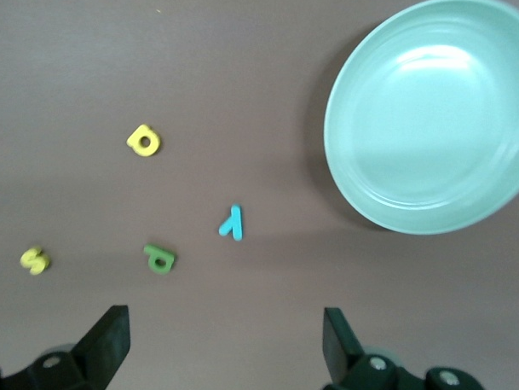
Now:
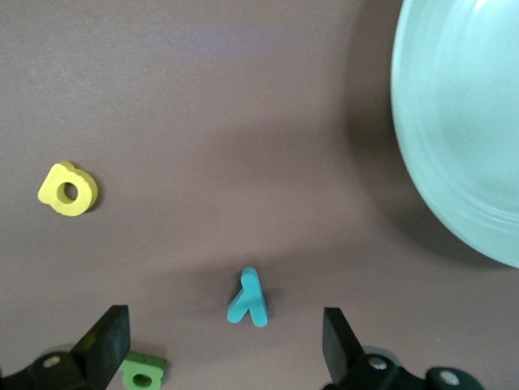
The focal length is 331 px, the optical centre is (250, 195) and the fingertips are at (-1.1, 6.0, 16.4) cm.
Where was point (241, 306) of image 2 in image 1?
[228, 226]
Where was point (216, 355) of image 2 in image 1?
[208, 255]
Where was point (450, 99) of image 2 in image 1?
[356, 136]
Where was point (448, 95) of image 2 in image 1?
[355, 134]
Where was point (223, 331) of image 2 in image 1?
[215, 239]
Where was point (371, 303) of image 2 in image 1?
[303, 239]
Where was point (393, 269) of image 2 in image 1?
[317, 220]
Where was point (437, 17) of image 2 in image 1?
[357, 87]
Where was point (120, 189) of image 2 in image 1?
[173, 146]
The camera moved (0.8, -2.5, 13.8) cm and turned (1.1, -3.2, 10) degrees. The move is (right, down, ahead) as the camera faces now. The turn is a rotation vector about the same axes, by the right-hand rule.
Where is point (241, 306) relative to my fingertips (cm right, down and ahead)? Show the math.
Same point in image 1: (228, 226)
Lens distortion: small
Corrected for the turn = (228, 226) rotated by (-1.1, 3.2, -10) degrees = (253, 234)
Shift in y = 234 − 306 = -72 px
Pixels from centre = 234 − 195 = 39 px
Depth = (focal length × move down − pixels from centre × move ahead) ÷ shift = (331 × (-2.5) − 39 × 13.8) ÷ (-72) = (-827.5 − 538.2) ÷ (-72) = -1365.7 ÷ (-72) = 19.0 cm
Right of the camera = (x − centre x) × depth ÷ focal length = (241 − 250) × 19.0 ÷ 331 = -0.5 cm
Down from the camera = (y − centre y) × depth ÷ focal length = (306 − 195) × 19.0 ÷ 331 = 6.4 cm
Offset = (right, down, depth) − fingertips = (-0.5, 6.4, 19.0) − (-1.1, 6.0, 16.4) = (0.6, 0.4, 2.6) cm
If I closed now, would that point be between the fingertips? no
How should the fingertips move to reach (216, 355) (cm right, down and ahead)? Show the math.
Same point in image 1: (208, 255)
Lens distortion: small
Corrected for the turn = (208, 255) rotated by (-1.1, 3.2, -10) degrees = (238, 266)
Shift in y = 266 − 355 = -89 px
Pixels from centre = 266 − 195 = 71 px
Depth = (focal length × move down − pixels from centre × move ahead) ÷ shift = (331 × (-2.5) − 71 × 13.8) ÷ (-89) = (-827.5 − 979.8) ÷ (-89) = -1807.3 ÷ (-89) = 20.3 cm
Right of the camera = (x − centre x) × depth ÷ focal length = (216 − 250) × 20.3 ÷ 331 = -2.1 cm
Down from the camera = (y − centre y) × depth ÷ focal length = (355 − 195) × 20.3 ÷ 331 = 9.8 cm
Offset = (right, down, depth) − fingertips = (-2.1, 9.8, 20.3) − (-1.1, 6.0, 16.4) = (-1.0, 3.8, 3.9) cm
If I closed now, would that point be between the fingertips? no
